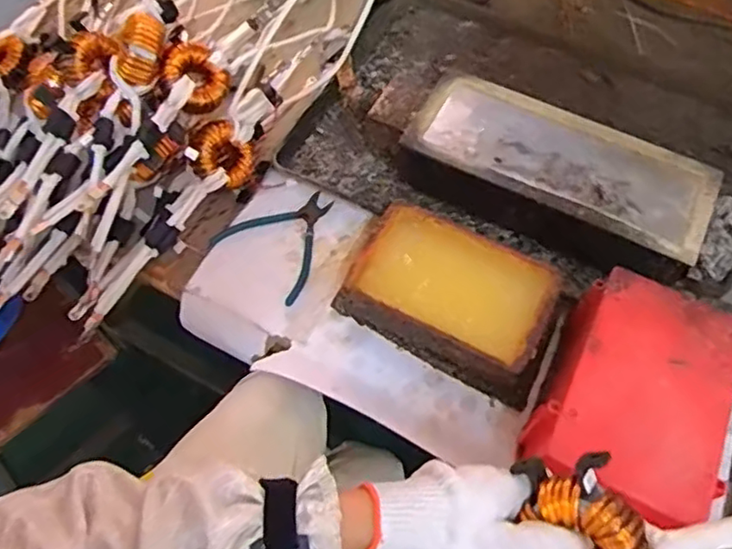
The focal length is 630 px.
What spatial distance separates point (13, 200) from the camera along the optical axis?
26.73 inches

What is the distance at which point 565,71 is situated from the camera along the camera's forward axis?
2.973 feet

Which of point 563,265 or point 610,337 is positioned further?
point 563,265

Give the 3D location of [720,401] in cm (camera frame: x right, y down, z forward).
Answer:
(30.8, 11.0, 54.1)

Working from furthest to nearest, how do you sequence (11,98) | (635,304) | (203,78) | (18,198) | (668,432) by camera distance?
(11,98)
(203,78)
(18,198)
(635,304)
(668,432)

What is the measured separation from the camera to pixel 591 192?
688 millimetres

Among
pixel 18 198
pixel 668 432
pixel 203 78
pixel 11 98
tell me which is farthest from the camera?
pixel 11 98

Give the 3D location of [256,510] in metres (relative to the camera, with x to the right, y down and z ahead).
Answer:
(-0.067, 0.145, 0.390)

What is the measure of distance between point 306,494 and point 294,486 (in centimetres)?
1.0

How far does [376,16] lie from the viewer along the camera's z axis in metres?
0.951

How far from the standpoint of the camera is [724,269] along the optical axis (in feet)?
2.113

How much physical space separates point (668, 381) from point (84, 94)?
2.276 feet

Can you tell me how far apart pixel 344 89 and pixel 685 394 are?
550 millimetres

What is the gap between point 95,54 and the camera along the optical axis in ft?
2.433

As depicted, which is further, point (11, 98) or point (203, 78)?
point (11, 98)

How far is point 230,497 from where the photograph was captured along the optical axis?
0.392 meters

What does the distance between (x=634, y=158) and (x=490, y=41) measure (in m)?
0.325

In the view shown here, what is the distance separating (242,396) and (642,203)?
1.584ft

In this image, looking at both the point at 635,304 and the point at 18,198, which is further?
the point at 18,198

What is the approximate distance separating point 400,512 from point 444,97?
1.679 feet

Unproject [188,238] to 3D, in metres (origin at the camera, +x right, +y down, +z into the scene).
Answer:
(-0.219, -0.044, 0.786)

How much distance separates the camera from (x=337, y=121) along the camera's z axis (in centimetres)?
84.5

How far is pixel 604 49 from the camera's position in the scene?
0.939 m
